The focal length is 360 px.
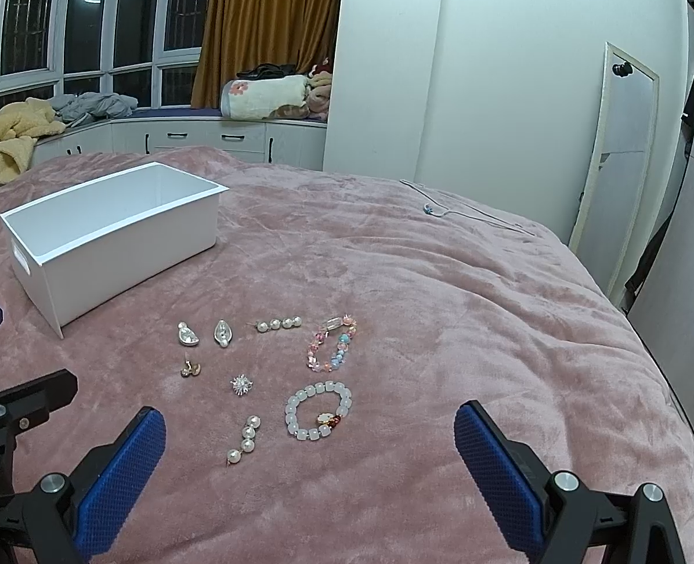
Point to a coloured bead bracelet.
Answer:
(333, 343)

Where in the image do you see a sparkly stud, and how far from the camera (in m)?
(241, 385), 0.319 m

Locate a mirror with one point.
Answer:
(614, 161)

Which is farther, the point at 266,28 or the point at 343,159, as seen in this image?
the point at 266,28

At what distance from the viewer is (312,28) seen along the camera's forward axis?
68.75 inches

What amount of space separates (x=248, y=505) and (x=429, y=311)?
325 millimetres

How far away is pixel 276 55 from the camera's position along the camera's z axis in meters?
1.956

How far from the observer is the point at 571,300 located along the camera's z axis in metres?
0.518

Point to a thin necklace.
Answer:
(434, 210)

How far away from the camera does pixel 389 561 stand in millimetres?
197

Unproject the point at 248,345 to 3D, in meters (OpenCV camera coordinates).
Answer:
(-0.105, 0.068, 0.368)

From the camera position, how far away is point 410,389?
13.44 inches

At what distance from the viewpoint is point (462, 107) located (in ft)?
4.244

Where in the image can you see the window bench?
(96, 139)

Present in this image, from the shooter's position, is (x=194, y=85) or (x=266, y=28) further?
(x=194, y=85)

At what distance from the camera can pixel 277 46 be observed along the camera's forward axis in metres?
1.915

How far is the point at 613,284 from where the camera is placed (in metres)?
1.513

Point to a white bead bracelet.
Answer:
(318, 411)

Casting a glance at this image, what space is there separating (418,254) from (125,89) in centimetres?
290.2

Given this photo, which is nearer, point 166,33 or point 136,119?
point 136,119

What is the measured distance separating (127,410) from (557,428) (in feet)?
1.383

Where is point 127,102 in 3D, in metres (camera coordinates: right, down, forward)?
(-1.357, -1.183, 1.757)

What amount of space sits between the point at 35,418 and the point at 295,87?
1.811 m
